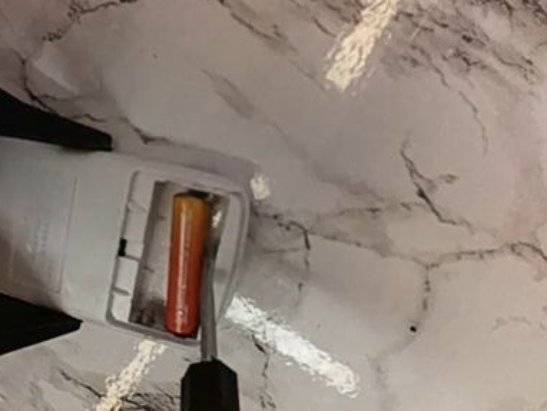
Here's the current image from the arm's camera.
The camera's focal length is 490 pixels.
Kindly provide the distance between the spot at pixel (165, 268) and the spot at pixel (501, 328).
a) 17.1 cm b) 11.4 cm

b

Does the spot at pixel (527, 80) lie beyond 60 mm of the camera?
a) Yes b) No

a

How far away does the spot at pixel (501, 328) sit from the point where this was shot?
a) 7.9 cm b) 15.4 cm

b

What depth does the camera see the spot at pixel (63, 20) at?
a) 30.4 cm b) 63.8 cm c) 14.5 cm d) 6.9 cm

c

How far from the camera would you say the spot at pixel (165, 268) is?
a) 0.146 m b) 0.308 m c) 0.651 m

a

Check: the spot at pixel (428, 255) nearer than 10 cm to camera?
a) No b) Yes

a

